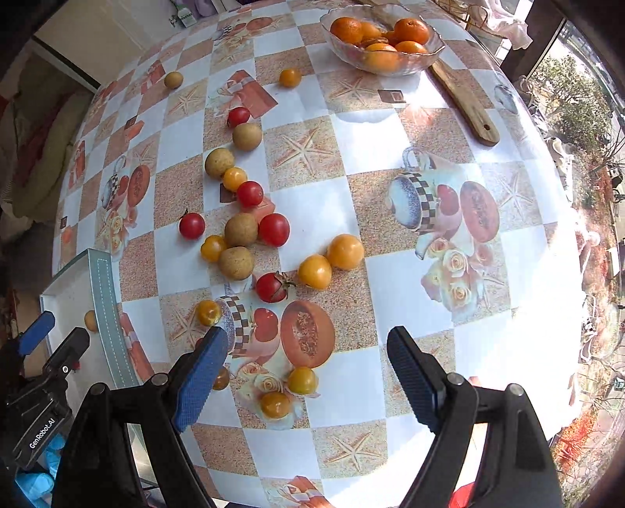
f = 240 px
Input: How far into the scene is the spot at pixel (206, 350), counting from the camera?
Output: 0.09 m
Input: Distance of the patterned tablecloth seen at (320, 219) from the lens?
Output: 0.18 m
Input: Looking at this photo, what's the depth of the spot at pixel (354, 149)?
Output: 0.18 m
